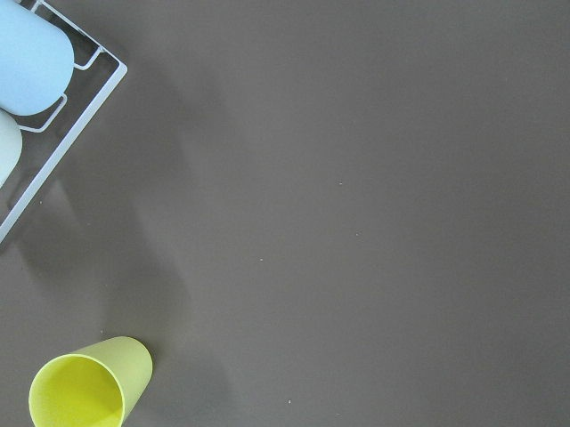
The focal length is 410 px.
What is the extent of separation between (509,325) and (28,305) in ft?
1.458

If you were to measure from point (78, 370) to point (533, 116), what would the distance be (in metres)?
0.456

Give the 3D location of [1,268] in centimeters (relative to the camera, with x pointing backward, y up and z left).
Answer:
(-39.5, -5.0, 27.2)

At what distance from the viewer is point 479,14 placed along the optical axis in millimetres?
368

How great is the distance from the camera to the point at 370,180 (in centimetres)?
37.4

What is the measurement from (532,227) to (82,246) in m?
0.411

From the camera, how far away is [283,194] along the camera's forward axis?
37.9 centimetres

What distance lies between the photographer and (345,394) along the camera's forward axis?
37.6 centimetres

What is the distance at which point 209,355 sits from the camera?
1.257ft

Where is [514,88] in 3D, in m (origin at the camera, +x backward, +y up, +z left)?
(-0.366, 0.113, -0.203)

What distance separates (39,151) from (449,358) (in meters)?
0.423

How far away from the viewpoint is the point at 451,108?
37.0 centimetres

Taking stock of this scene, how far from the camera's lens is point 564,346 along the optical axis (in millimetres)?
364

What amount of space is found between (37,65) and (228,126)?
6.07 inches

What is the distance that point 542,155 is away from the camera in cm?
36.5

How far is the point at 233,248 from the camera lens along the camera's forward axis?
0.382 meters

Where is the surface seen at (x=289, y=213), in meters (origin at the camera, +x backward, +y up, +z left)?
(-0.379, 0.003, -0.003)

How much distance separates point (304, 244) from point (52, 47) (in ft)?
0.818
